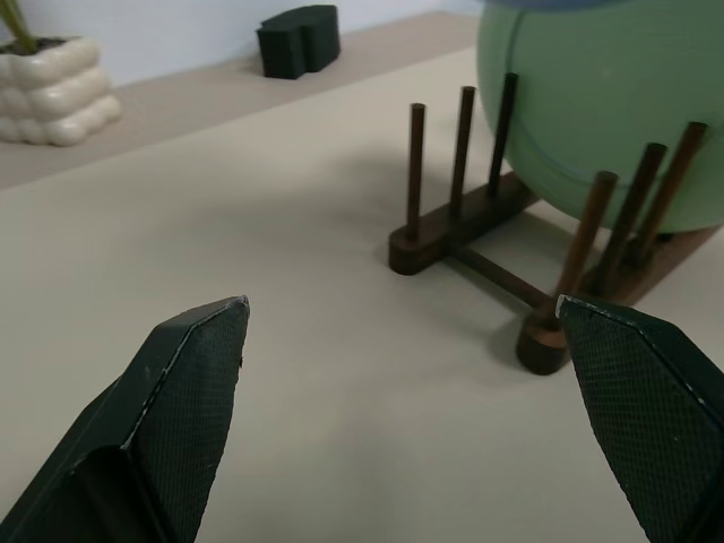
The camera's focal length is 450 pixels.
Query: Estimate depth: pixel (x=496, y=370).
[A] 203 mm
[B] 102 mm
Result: A
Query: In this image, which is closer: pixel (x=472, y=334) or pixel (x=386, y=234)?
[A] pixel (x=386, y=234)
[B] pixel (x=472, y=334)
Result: B
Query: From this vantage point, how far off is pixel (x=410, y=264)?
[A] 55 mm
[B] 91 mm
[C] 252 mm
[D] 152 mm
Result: C
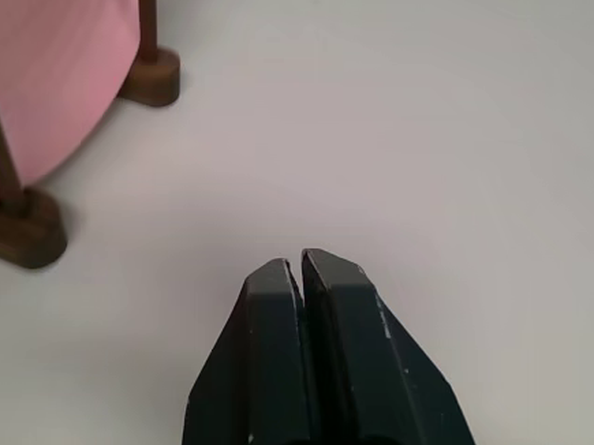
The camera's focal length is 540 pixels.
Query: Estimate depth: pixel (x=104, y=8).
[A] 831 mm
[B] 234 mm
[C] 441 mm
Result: B
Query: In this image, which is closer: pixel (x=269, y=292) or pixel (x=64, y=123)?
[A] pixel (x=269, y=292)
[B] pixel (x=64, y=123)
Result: A
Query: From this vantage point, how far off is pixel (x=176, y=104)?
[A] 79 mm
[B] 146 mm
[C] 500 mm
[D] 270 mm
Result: D
